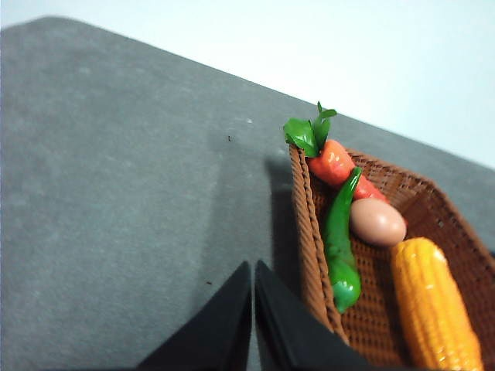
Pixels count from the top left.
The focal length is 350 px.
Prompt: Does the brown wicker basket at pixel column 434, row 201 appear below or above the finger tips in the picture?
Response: In the picture, the brown wicker basket at pixel column 434, row 201 is above the finger tips.

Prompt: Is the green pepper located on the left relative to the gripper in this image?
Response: no

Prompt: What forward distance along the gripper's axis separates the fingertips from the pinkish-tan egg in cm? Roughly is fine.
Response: In the gripper's forward direction, the gap from the tips to the pinkish-tan egg measures 20 centimetres.

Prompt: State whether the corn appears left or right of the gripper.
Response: To center on the corn, the arm must translate right.

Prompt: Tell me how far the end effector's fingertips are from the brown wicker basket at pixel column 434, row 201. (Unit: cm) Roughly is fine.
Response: The distance from the fingertips to the brown wicker basket is 36 centimetres.

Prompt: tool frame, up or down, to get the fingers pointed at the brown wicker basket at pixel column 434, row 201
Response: In the gripper's own frame, pointing straight at the brown wicker basket at pixel column 434, row 201 requires the gripper to move down.

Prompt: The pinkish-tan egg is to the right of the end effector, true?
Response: yes

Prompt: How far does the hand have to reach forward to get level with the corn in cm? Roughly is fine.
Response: Moving straight along its axis, the tool tip reaches the level of the corn after 10 centimetres.

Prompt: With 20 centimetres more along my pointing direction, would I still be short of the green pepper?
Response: no

